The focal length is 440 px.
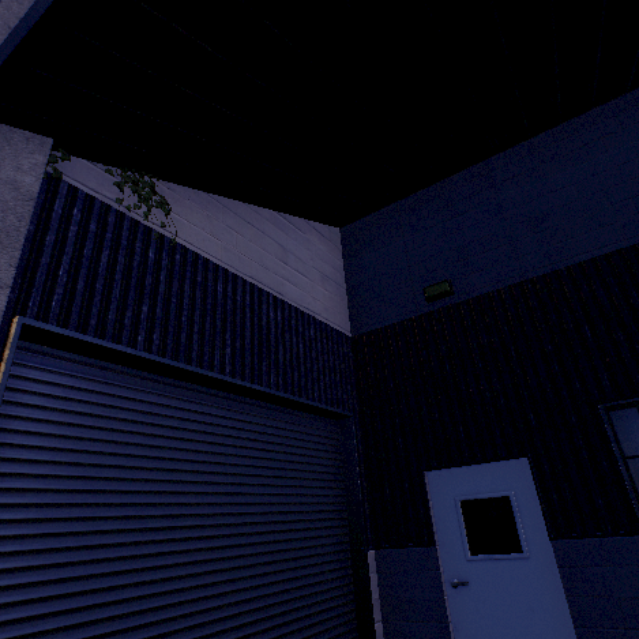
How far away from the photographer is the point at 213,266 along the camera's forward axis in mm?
5581

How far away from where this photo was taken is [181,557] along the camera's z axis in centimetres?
426

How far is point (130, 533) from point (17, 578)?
0.88 m

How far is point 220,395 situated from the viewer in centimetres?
538

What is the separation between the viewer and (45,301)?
3.72m

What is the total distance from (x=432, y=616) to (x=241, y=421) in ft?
12.2

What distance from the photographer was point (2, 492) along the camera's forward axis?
3252 mm

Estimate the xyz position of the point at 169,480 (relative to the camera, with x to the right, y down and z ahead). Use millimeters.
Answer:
(-1481, 1586, 4393)

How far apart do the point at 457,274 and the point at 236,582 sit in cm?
543

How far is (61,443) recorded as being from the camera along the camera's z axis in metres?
3.68

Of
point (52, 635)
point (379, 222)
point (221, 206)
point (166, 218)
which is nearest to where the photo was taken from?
point (52, 635)

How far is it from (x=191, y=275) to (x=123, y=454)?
2.11m

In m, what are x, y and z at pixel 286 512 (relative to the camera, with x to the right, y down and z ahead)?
(-0.41, 2.45, 5.62)

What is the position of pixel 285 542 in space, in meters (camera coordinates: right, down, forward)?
(-0.41, 2.74, 5.45)

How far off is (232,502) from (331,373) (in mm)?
2775

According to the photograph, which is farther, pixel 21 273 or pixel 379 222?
pixel 379 222

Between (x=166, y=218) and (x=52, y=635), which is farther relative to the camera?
(x=166, y=218)

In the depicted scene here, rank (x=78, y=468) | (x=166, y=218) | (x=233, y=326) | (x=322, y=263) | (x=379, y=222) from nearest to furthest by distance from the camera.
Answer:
(x=78, y=468), (x=166, y=218), (x=233, y=326), (x=322, y=263), (x=379, y=222)

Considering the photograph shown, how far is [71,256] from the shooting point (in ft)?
13.2

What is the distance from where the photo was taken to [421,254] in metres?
7.83

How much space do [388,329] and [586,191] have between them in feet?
12.2

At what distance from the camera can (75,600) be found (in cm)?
344

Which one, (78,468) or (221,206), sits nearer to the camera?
(78,468)
